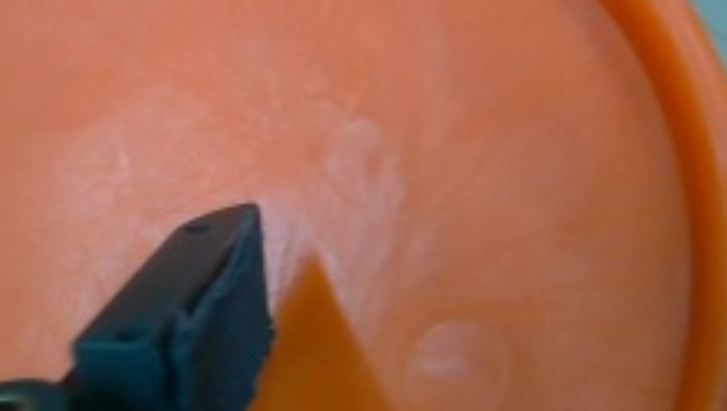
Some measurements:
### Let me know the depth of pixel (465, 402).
0.087 metres

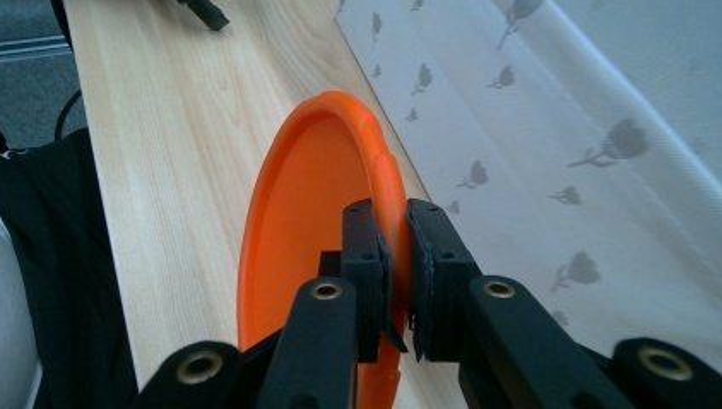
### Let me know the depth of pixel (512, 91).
0.226 metres

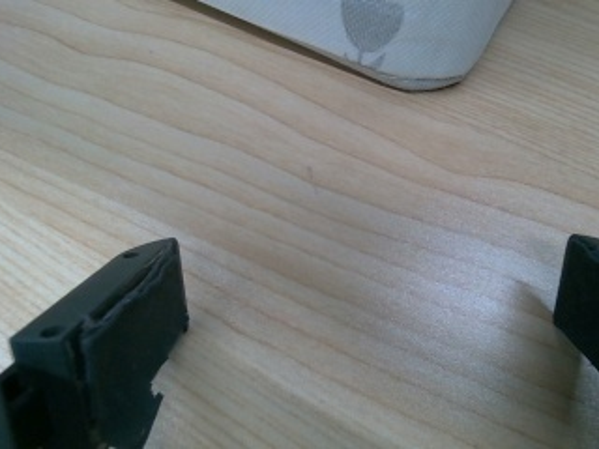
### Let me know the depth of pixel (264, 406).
0.091 metres

